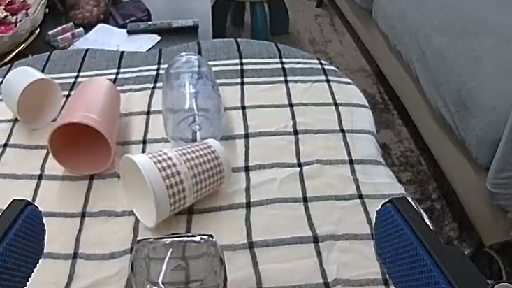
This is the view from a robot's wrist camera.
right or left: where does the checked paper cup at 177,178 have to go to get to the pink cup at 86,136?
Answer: left
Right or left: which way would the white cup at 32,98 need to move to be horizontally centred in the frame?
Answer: right
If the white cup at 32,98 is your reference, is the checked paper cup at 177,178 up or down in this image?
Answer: down
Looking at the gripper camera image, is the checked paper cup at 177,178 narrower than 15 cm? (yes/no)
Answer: yes
